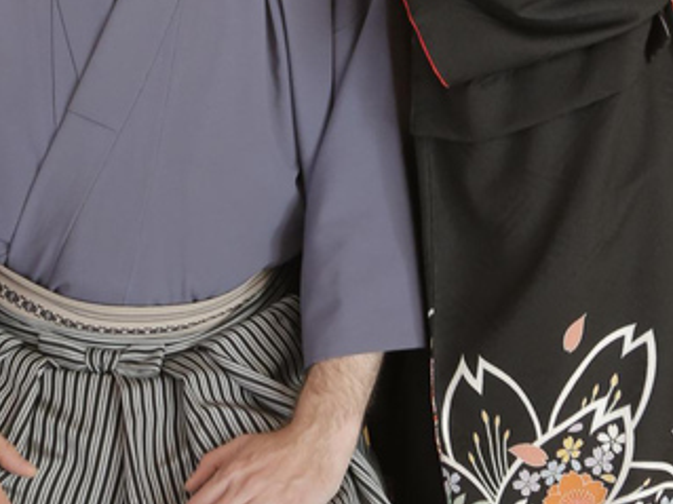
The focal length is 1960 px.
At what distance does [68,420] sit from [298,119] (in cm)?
43

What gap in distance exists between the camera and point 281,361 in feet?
7.63

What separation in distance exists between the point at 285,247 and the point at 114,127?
0.28 m

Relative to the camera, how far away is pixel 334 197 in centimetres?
226

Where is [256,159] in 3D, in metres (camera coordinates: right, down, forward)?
(-0.09, -0.11, 2.24)

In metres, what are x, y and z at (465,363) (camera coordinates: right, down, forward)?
(0.15, 0.13, 2.23)

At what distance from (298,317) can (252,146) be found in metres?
0.24

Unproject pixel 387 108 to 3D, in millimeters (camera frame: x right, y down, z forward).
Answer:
(59, -168, 2294)

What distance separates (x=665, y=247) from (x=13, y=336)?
0.76 metres

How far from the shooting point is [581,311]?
2.20 m

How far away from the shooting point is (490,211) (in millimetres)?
2217

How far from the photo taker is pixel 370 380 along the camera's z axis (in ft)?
7.44

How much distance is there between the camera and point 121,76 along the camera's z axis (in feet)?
7.12

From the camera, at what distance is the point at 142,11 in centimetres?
217

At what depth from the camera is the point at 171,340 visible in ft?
7.49

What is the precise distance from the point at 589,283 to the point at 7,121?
0.68 meters

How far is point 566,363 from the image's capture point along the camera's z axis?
2205 mm

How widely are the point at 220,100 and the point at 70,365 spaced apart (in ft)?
1.17
